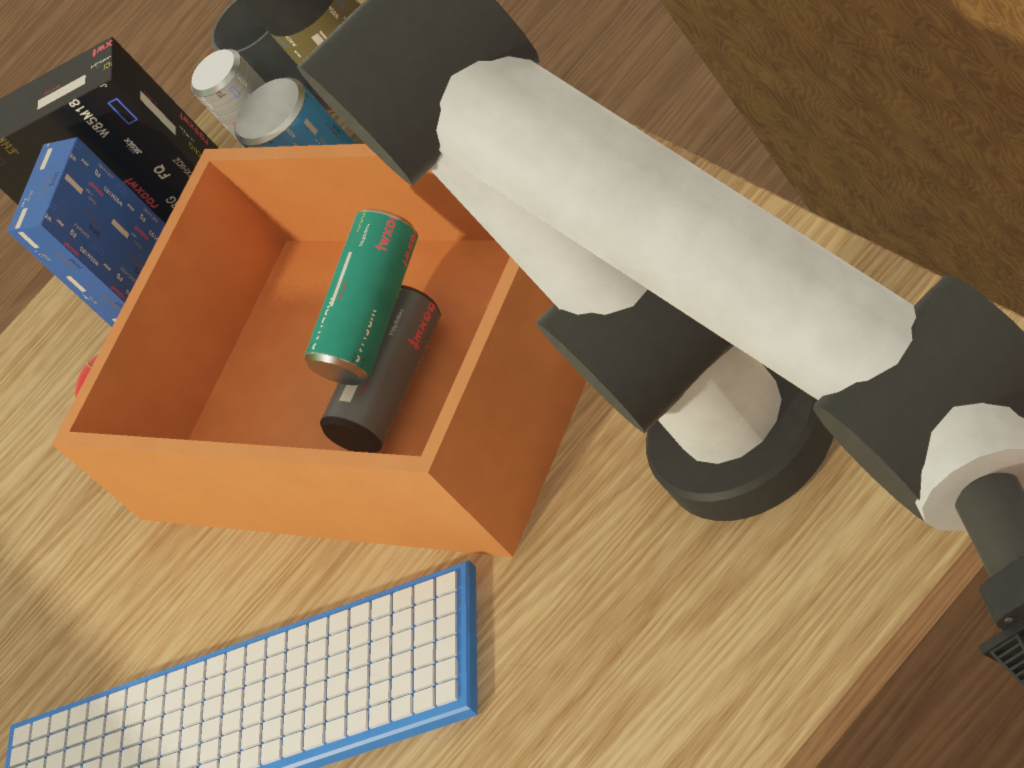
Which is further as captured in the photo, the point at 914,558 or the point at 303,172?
the point at 303,172

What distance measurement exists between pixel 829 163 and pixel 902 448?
128.6 cm

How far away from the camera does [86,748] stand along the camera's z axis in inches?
75.91

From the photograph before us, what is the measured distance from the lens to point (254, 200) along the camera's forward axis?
214.1cm

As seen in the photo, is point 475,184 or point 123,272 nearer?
point 475,184

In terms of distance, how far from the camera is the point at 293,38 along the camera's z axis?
2.098 m

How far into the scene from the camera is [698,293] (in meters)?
1.512

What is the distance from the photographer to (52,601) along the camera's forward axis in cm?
207.8

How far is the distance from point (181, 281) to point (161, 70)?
6.734 ft

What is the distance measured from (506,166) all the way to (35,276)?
2.508 m

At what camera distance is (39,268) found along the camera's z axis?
3930mm

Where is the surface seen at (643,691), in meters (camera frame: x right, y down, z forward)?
(0.090, 0.212, 1.695)

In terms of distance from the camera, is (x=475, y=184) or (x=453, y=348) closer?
(x=475, y=184)

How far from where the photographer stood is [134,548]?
2061 millimetres

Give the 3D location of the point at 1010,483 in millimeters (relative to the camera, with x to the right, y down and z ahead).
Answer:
(295, 59, 1457)

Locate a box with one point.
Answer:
[85, 226]

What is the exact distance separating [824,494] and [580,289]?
24.1 centimetres

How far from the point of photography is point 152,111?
217.3 cm
